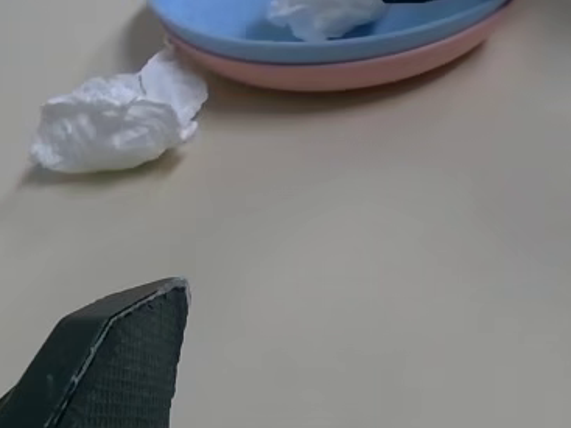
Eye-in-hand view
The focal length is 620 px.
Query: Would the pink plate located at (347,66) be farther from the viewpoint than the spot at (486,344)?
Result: Yes.
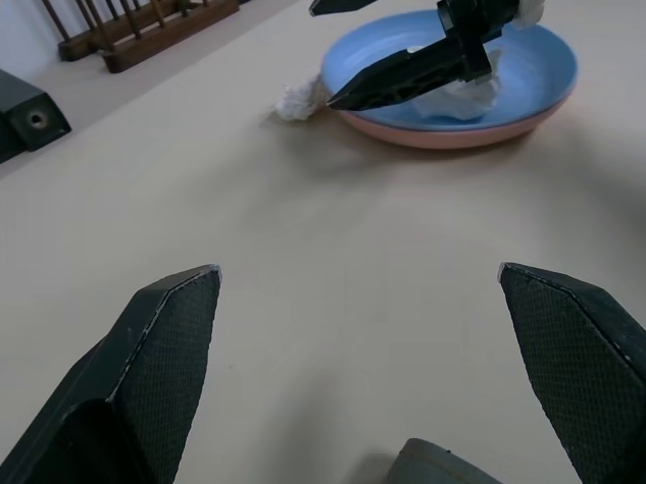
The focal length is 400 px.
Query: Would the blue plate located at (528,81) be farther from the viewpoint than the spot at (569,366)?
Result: Yes.
